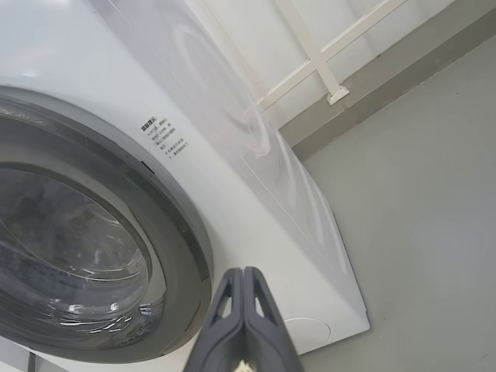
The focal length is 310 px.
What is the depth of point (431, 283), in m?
0.51
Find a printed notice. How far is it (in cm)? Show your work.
Location: (161, 132)
Opposite edges: (149, 119), (176, 154)
Apparent size = √((176 − 149)² + (154 − 119)²) = 44 px
Real size ≈ 4.2 cm
Depth = focal length × real size / apparent size = 310 × 4.2 / 44 = 29.6 cm
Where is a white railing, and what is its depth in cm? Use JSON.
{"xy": [316, 64], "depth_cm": 91.7}
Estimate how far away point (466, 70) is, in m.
0.78
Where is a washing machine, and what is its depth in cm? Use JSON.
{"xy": [68, 172], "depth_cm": 31.2}
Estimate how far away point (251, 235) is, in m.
0.39
